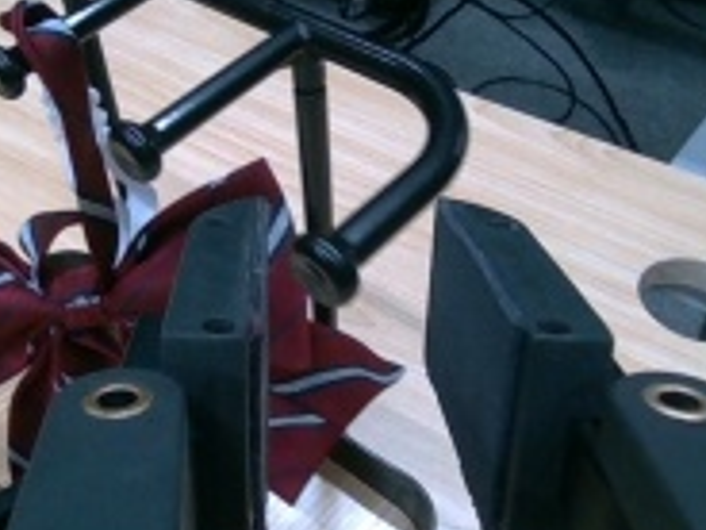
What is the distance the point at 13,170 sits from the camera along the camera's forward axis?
431 mm

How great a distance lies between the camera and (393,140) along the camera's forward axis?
0.45 meters

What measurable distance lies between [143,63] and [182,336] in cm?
46.1

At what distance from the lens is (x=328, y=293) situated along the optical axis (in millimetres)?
132

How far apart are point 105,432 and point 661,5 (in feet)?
6.41

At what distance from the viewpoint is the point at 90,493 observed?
6.0 centimetres

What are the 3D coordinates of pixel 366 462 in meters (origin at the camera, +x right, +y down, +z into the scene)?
(0.004, 0.068, 0.291)

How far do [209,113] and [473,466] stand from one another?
0.317 feet

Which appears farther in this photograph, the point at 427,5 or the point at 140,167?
the point at 427,5

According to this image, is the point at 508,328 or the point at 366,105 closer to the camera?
the point at 508,328

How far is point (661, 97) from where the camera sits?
5.216 feet

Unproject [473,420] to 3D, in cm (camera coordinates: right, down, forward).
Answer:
(1.3, 1.7, 9.1)

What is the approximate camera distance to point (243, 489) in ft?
0.26

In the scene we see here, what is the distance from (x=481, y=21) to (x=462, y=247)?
1.76 metres

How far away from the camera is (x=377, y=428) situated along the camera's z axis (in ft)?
1.08

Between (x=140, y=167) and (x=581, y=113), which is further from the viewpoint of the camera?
(x=581, y=113)

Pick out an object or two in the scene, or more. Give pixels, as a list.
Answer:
- maroon striped bow tie [63, 301]

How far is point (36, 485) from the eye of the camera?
0.06m
